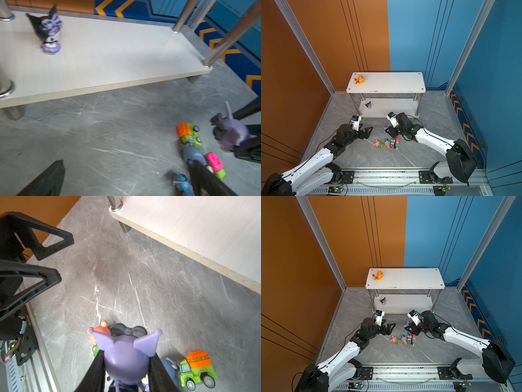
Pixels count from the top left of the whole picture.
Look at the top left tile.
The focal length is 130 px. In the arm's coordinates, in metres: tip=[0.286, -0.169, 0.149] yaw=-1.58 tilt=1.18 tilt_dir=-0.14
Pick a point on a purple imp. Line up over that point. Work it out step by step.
Purple imp: at (231, 134)
Spot straight below the gripper: (96, 189)
Gap right in the picture ≈ 0.123 m
Gap up in the picture ≈ 0.037 m
Picture right, in the arm's axes = (cos(yaw), sin(yaw)) = (cos(-1.58), sin(-1.58)) = (-0.009, -1.000)
Picture up, in the arm's axes = (-sin(yaw), cos(yaw)) = (1.000, -0.009)
Move = gap right × picture right + gap up × picture up = 0.123 × (-0.009, -1.000) + 0.037 × (1.000, -0.009) = (0.036, -0.123) m
New position = tip + move = (0.286, -0.169) + (0.036, -0.123) = (0.322, -0.292) m
Length of the move = √(0.036² + (-0.123)²) = 0.128 m
Lined up to begin with (within 0.02 m)? 0.128 ≥ 0.02, so no
